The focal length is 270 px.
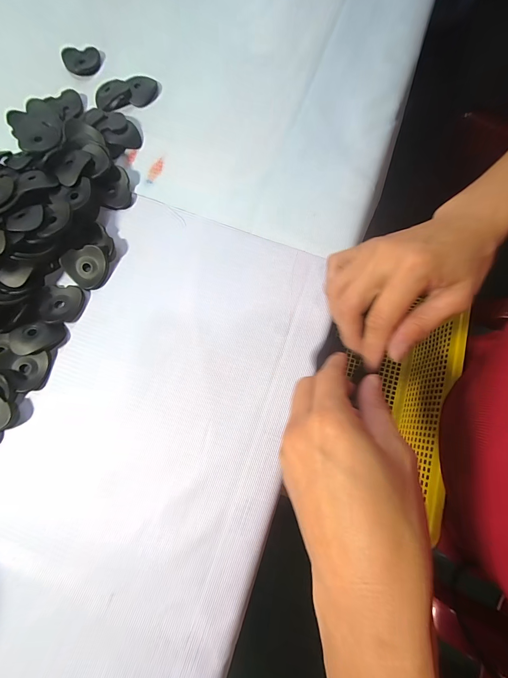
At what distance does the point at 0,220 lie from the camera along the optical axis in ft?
0.652

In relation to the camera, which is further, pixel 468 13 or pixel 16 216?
pixel 468 13

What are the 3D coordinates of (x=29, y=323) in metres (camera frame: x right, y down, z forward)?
(-0.175, -0.012, 0.210)

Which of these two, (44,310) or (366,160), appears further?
(366,160)

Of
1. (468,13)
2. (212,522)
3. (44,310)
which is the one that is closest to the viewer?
(212,522)

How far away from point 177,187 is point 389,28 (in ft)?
0.958

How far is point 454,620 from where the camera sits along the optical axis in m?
0.329

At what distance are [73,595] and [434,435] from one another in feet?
1.186

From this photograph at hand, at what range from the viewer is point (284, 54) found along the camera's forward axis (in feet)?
0.937

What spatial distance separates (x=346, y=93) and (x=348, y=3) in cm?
12.6

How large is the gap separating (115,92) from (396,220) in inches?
27.40

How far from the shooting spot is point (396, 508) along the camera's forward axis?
114 millimetres

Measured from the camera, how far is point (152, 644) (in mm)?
177

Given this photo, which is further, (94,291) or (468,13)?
(468,13)

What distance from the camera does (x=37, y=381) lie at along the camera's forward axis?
0.207 m

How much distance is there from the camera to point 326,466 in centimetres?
12.4

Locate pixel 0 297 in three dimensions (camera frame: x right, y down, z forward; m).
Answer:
(-0.192, -0.032, 0.204)

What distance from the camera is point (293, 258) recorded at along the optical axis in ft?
0.762

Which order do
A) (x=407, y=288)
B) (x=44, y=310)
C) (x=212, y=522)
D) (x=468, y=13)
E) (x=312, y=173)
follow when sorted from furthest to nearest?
(x=468, y=13) > (x=312, y=173) > (x=44, y=310) > (x=212, y=522) > (x=407, y=288)

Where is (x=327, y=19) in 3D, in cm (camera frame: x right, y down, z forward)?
(8.0, -34.6, 29.1)

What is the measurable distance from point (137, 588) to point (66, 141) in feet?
1.163

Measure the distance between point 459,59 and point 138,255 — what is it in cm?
75.8

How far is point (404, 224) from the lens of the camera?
0.719 m
